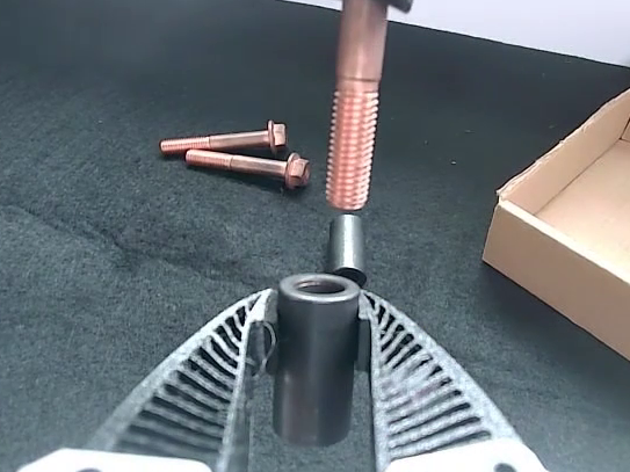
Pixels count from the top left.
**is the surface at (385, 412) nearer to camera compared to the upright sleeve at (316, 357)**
Yes.

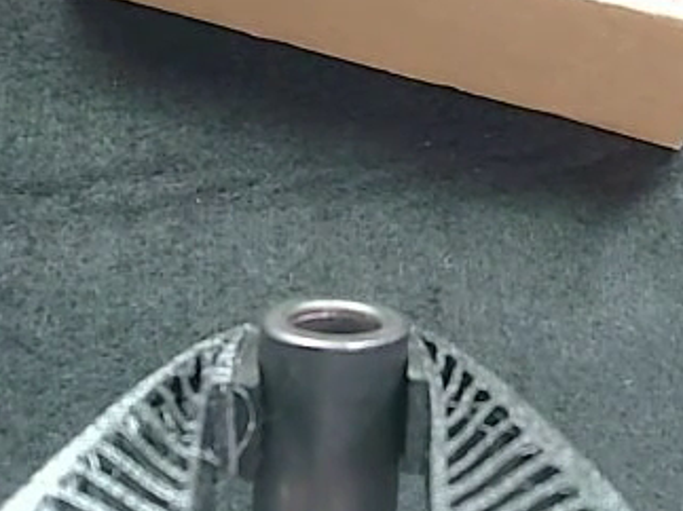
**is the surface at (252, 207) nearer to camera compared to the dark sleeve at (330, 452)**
No.

